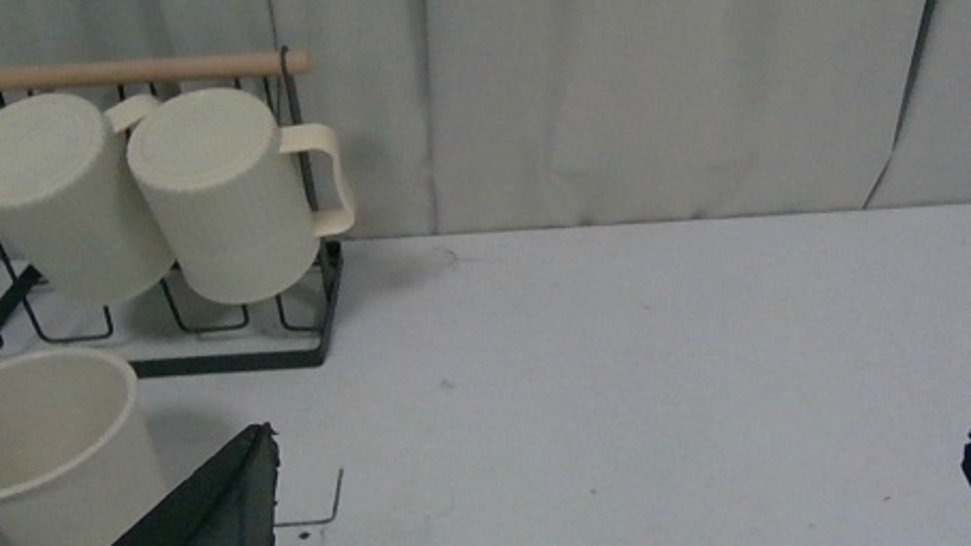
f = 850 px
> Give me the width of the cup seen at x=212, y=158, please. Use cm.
Something like 10.0 cm.
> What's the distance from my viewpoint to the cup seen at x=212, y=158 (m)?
0.423 m.
